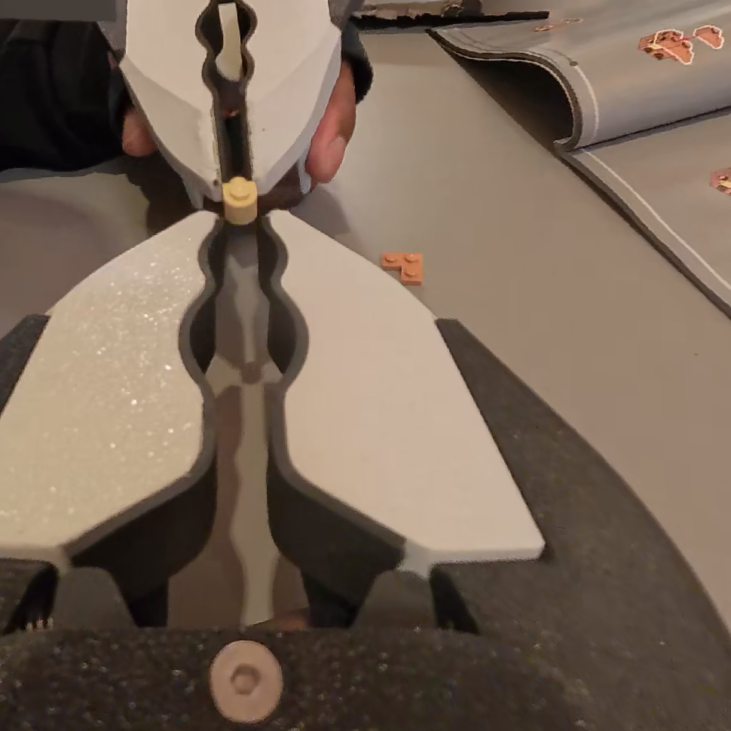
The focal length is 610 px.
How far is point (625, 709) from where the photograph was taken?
6.3 cm

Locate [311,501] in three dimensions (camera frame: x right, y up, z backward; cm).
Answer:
(-0.7, -1.4, -7.2)

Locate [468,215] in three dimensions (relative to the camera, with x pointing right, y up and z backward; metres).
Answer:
(0.041, 0.068, -0.272)

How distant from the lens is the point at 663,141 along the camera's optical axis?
0.938ft

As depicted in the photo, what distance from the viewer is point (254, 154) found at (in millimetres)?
137

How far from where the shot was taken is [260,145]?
138 millimetres

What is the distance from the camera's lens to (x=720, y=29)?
275 millimetres

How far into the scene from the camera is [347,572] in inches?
3.00

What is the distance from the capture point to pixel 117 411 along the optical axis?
7.6 cm

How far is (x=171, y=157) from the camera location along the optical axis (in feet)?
0.474

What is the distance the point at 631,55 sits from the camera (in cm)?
27.0

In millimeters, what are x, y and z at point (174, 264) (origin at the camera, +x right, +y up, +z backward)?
(-34, 18, -101)
